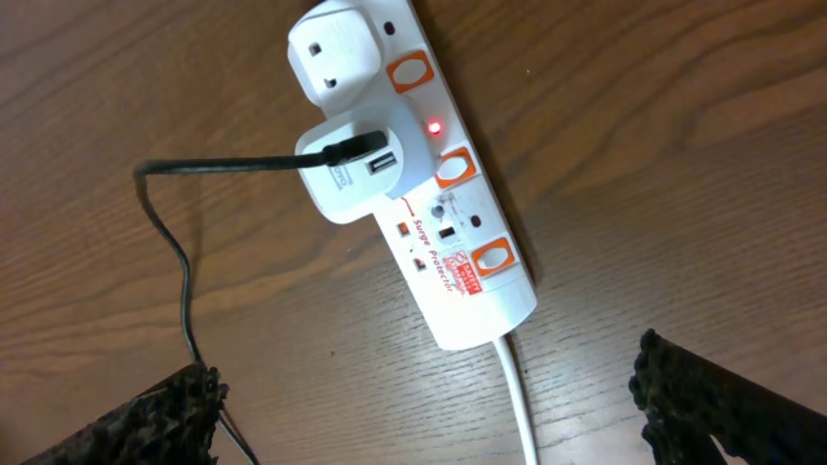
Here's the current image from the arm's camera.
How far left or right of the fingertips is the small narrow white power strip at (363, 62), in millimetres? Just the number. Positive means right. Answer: -24
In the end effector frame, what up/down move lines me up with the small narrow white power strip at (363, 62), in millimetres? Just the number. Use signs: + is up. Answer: 60
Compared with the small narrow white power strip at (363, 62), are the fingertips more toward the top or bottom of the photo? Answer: bottom
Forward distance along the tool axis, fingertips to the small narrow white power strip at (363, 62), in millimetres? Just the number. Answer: 158
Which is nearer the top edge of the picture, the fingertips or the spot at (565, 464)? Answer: the fingertips
